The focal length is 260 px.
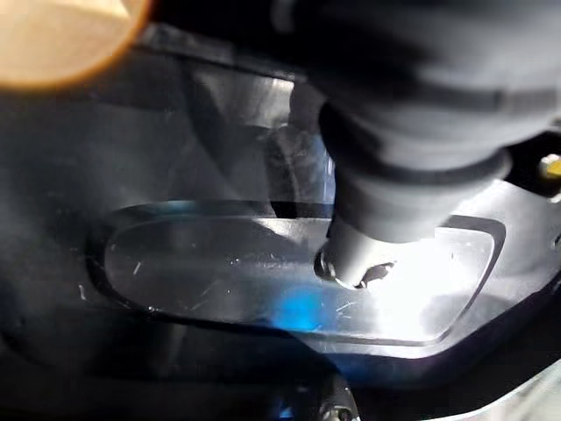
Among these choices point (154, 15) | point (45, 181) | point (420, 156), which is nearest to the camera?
point (420, 156)

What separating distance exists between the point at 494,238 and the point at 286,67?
0.123 metres

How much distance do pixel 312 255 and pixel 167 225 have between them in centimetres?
6.6

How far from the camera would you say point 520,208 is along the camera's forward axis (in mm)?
120

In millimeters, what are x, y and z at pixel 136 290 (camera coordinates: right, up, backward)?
(-74, -36, -131)

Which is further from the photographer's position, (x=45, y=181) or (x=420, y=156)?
(x=45, y=181)

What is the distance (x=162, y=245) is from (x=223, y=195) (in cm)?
3.8

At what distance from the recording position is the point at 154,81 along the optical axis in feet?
0.284

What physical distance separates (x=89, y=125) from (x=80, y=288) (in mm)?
79

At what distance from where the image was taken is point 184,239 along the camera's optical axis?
118 millimetres

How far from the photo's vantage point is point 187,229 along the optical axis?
11.6cm

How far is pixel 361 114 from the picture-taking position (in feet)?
0.149

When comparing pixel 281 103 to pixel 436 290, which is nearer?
pixel 281 103

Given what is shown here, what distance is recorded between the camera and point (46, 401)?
4.46 inches

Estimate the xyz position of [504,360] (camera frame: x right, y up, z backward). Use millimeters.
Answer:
(129, -85, -157)

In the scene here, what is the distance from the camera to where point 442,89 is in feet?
0.139

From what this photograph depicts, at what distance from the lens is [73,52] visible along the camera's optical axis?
0.267ft

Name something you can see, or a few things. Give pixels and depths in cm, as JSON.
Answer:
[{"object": "glossy housing", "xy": [219, 272], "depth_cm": 12.7}]
